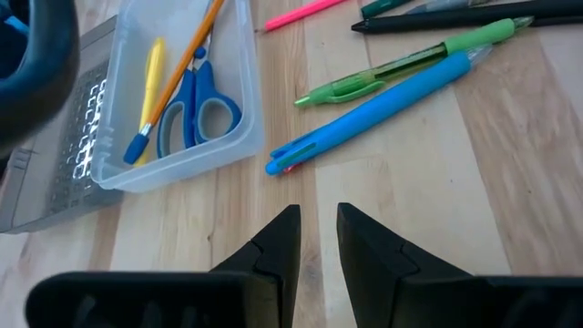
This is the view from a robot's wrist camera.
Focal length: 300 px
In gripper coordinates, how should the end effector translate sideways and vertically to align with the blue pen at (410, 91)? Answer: 57 millimeters to the right / 39 millimeters up
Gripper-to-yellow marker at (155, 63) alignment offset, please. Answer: 142 millimeters to the left / 53 millimeters up
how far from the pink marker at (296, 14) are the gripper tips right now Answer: About 194 millimeters
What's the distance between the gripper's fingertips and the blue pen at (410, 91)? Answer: About 103 millimeters
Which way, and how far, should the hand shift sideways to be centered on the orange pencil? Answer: 134 millimeters to the left
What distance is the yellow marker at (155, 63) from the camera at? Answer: About 278 millimeters
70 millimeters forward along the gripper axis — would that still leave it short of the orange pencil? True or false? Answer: True
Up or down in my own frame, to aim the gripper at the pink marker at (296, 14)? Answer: Up
